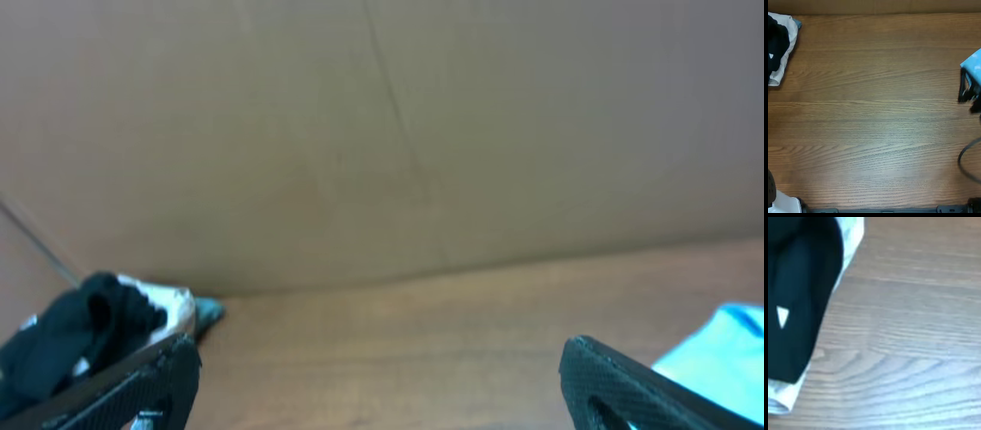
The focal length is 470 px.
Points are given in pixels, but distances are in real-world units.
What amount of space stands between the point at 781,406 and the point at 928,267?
9.51 inches

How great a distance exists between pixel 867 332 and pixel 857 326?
0.013m

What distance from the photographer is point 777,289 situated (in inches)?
15.86

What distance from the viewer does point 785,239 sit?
386 millimetres

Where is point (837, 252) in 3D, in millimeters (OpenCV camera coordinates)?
(-35, -67, 431)

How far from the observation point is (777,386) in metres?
0.428

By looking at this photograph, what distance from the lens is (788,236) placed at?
382 mm

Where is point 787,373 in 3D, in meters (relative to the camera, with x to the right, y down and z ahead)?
(-0.074, 0.042, 0.401)

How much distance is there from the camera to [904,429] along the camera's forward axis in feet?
1.654

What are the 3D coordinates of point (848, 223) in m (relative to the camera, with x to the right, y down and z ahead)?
(-0.026, -0.103, 0.470)

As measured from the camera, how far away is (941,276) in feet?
1.834

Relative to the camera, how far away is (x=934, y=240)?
22.48 inches

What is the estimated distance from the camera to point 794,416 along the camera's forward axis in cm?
49.4

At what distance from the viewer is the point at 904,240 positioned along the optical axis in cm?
56.6
